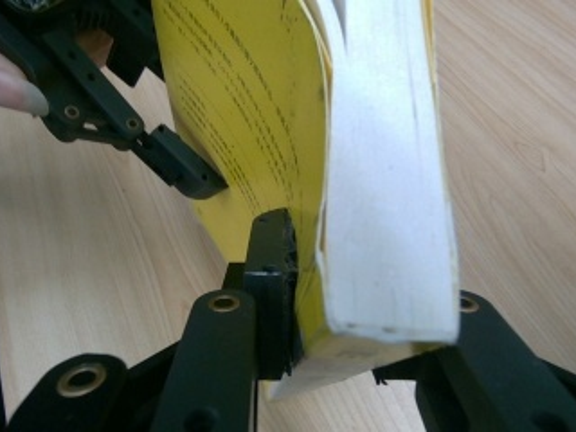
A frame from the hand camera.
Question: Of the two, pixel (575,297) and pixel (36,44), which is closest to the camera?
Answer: pixel (36,44)

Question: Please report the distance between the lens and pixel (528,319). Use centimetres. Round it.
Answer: approx. 25 centimeters

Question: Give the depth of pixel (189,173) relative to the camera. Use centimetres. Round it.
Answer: approx. 17 centimeters

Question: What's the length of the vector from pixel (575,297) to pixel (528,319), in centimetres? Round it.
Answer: approx. 4 centimeters

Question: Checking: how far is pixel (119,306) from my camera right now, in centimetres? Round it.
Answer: approx. 27 centimeters

